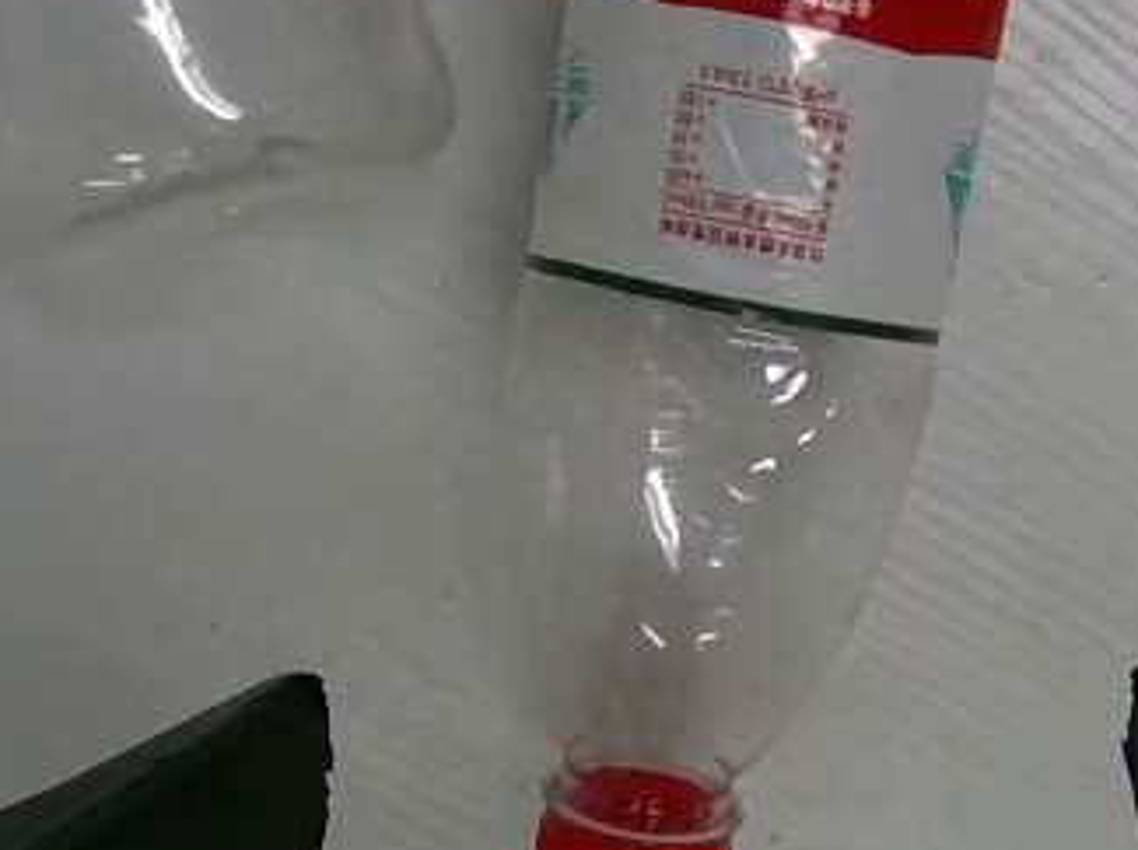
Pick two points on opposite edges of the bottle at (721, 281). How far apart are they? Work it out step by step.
Real size ≈ 5.7 cm
Endpoints: (532, 244), (937, 325)
Size in the image = √((937 − 532)² + (325 − 244)²) = 413 px
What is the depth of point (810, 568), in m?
0.244
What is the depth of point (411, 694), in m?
0.250
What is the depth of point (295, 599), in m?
0.244
